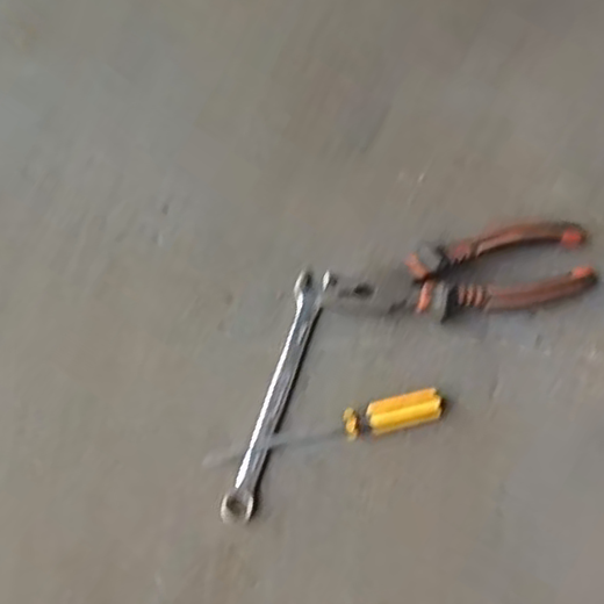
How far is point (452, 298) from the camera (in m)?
0.537
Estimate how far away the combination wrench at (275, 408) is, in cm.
54.5
